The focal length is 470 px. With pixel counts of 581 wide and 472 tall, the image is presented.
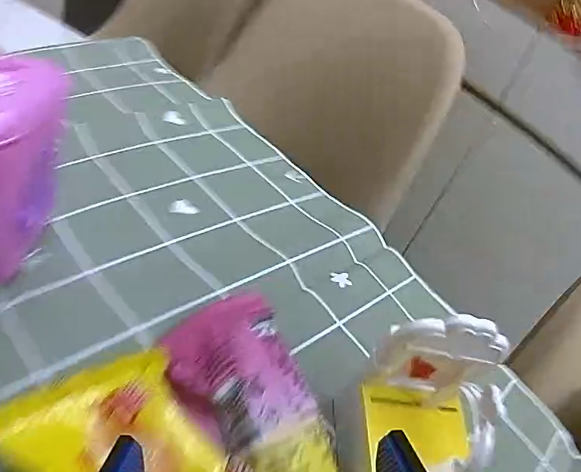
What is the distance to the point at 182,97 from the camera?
397 mm

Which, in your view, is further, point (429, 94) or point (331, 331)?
point (429, 94)

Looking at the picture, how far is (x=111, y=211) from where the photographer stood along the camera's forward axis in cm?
26.3

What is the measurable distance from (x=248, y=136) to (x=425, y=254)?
2.431ft

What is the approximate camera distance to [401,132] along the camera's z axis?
743 mm

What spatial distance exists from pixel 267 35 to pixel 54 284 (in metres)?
0.73

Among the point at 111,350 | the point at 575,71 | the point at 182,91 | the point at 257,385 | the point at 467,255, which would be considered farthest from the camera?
the point at 467,255

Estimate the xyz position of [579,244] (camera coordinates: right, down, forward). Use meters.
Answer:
(0.556, -0.011, 0.789)

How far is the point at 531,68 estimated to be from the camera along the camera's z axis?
75.7 cm

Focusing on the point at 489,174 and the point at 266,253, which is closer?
the point at 266,253

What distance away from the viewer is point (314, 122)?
827 mm

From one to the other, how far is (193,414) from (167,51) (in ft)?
3.55

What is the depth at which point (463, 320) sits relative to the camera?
0.17m

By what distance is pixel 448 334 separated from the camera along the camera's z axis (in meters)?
0.17

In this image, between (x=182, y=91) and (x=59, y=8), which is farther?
(x=59, y=8)

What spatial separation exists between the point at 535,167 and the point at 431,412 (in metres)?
0.77

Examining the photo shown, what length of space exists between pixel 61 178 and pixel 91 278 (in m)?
0.09

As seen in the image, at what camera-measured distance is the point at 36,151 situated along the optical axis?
183mm

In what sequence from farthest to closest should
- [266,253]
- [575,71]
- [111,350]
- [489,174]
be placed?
[489,174] → [575,71] → [266,253] → [111,350]

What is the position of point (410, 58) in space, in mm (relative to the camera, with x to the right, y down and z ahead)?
(197, -300, 727)

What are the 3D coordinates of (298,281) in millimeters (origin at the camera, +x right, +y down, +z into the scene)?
(5, 26, 268)

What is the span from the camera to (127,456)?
9.7 centimetres

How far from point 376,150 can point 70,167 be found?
1.883ft
